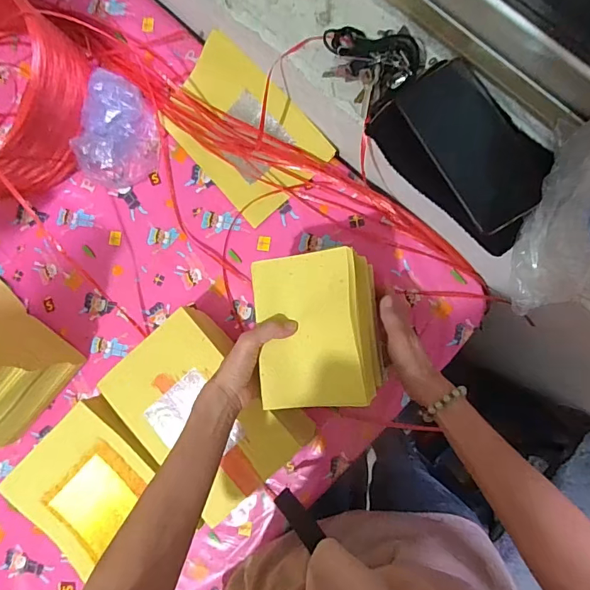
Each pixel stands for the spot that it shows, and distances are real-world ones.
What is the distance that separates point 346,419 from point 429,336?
0.525ft

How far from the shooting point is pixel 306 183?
1.998 ft

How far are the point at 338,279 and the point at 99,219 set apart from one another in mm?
406

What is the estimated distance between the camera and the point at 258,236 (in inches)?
24.26

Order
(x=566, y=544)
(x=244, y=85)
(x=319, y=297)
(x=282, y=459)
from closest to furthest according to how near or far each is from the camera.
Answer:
(x=566, y=544), (x=319, y=297), (x=282, y=459), (x=244, y=85)

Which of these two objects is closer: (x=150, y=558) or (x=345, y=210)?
(x=150, y=558)

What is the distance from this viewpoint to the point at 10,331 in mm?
608

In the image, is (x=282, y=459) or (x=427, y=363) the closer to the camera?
(x=427, y=363)

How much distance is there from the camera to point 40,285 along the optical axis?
64.6 cm

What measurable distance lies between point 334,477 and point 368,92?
19.11 inches

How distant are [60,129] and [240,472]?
507 millimetres

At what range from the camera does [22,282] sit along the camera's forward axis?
25.59 inches

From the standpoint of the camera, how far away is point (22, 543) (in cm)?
63.5

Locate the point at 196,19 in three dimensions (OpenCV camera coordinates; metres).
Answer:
(-0.162, -0.455, 0.709)

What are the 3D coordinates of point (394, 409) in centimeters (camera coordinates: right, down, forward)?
(13.4, 15.5, 58.2)

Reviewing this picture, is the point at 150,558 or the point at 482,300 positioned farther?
the point at 482,300

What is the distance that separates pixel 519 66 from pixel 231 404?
0.435 m

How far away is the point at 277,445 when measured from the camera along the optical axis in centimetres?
53.3

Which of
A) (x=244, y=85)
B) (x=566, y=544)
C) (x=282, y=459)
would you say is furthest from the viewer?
(x=244, y=85)

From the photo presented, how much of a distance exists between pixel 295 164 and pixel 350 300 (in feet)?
0.848

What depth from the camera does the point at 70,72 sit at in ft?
1.883

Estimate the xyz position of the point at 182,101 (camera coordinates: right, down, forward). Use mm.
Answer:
(-164, -283, 630)

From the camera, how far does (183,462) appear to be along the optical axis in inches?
16.27
